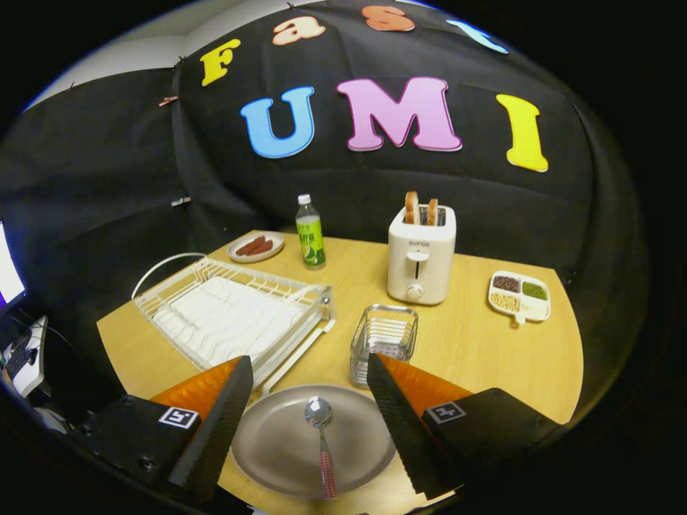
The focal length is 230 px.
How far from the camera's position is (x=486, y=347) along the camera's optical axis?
0.31m

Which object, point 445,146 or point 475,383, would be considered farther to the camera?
point 445,146

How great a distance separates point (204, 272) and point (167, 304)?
0.15 metres

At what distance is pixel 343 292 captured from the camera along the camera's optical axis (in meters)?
0.50

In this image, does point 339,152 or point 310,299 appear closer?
point 310,299

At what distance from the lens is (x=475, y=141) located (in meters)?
0.53

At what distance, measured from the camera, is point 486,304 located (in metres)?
0.41

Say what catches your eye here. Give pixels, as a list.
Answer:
- red checked handle [327, 471]
- empty white wire dish rack [233, 314]
- small wire basket [383, 342]
- round grey metal plate [283, 447]

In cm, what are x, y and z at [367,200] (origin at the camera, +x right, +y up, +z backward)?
(7.9, 20.6, -72.1)

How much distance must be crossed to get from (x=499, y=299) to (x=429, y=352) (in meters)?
0.22

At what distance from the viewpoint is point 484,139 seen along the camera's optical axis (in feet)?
1.68

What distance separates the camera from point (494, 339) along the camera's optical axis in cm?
32.4

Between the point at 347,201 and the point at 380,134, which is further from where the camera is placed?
the point at 347,201

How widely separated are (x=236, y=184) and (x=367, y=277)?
0.70m

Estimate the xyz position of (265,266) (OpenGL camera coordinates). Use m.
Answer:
(-0.216, -0.028, -0.629)

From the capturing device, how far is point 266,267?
2.046 ft

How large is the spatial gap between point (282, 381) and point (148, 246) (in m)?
0.93

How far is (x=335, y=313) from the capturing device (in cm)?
41.3
